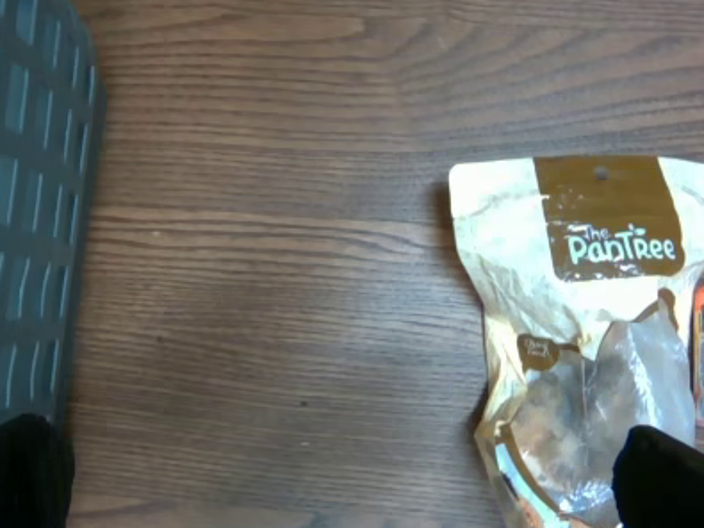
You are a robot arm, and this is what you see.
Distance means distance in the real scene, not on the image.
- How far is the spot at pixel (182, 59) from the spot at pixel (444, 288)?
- Close to 20.5 centimetres.
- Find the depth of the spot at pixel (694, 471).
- Roughly 7.8 centimetres.
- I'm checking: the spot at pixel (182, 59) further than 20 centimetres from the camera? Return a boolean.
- True
